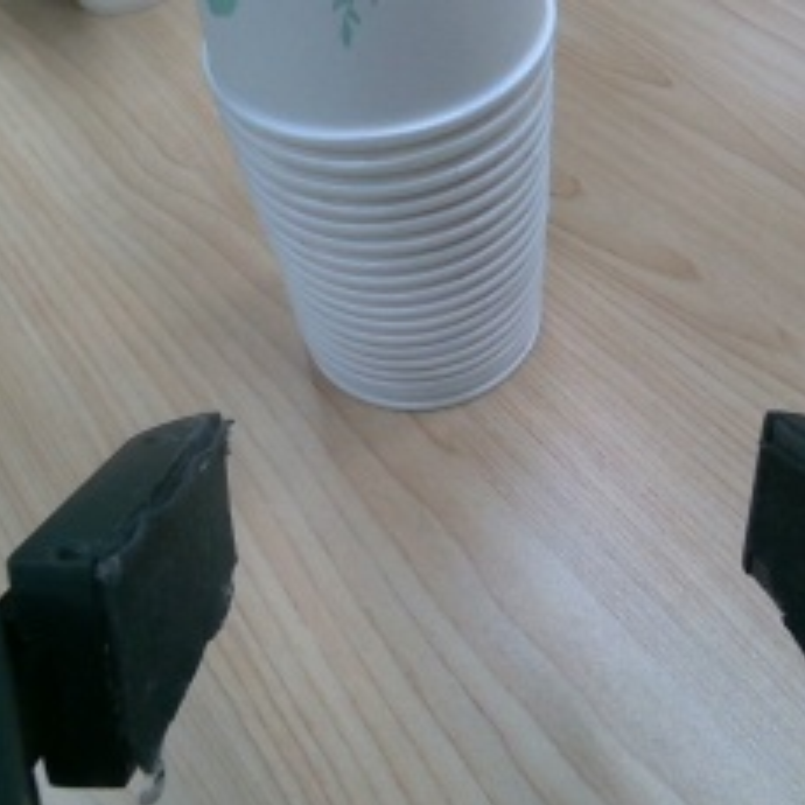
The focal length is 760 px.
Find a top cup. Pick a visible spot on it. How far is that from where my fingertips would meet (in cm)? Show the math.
Where the fingertips would meet: at (489, 463), depth: about 11.2 cm
Top cup: at (341, 71), depth: about 12.9 cm
Ahead = object depth - fingertip depth = 12.9 - 11.2 = 1.7 cm
Right of the fingertips: about -2.4 cm
Down from the fingertips: about -6.5 cm
Distance = sqrt(ahead^2 + right^2 + down^2) = sqrt(1.7^2 + (-2.4)^2 + (-6.5)^2) = 7.1 cm
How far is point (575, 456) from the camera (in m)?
0.21
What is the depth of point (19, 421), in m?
0.23
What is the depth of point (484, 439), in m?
0.21
